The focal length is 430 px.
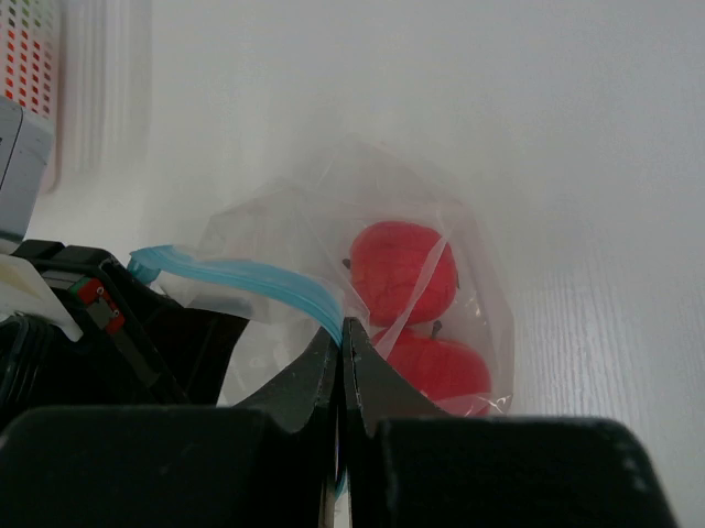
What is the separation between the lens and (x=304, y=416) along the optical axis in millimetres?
70

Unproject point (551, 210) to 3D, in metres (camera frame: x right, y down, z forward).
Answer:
(0.130, -0.037, 0.281)

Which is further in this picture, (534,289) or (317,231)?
(317,231)

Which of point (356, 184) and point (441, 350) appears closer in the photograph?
point (441, 350)

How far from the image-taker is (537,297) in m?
0.28

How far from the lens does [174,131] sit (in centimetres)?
36.7

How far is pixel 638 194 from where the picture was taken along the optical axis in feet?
0.88

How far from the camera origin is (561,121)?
0.29m

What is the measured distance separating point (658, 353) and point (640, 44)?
0.654ft

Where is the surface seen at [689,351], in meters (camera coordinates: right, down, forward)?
(0.199, 0.049, 0.252)

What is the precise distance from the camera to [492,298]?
28.3cm

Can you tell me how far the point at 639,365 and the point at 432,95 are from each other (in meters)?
0.22

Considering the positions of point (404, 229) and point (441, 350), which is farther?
point (404, 229)

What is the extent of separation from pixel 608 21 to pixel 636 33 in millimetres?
19

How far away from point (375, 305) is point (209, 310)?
104 millimetres

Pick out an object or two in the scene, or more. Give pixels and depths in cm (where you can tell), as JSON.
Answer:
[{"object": "zip strip", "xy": [243, 278]}, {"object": "bag", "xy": [277, 220], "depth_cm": 33.1}]

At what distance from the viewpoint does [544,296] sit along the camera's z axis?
0.904ft

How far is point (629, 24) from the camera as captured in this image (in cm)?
28.3
